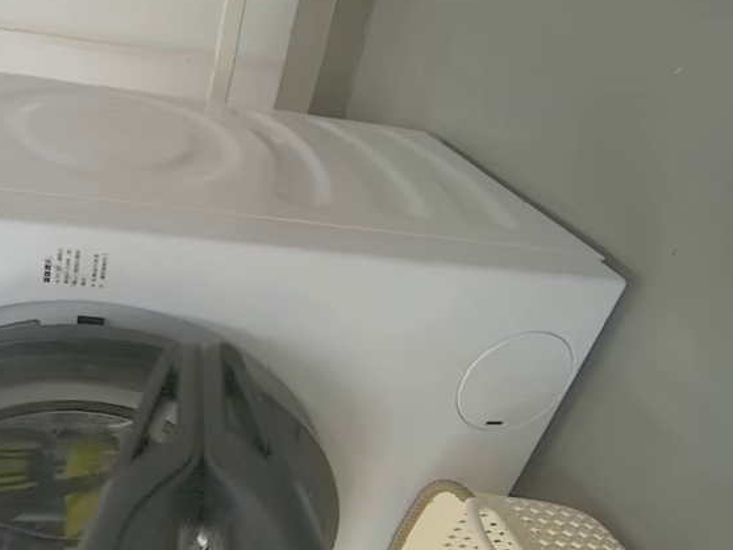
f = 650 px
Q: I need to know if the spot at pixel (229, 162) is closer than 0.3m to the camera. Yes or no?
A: No
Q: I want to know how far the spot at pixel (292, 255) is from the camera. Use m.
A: 0.471m
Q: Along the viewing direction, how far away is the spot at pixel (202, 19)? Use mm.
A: 1072mm
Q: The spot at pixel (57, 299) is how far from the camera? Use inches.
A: 16.8in
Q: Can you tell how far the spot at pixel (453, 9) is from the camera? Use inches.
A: 36.7in
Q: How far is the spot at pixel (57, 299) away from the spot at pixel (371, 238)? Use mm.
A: 241mm
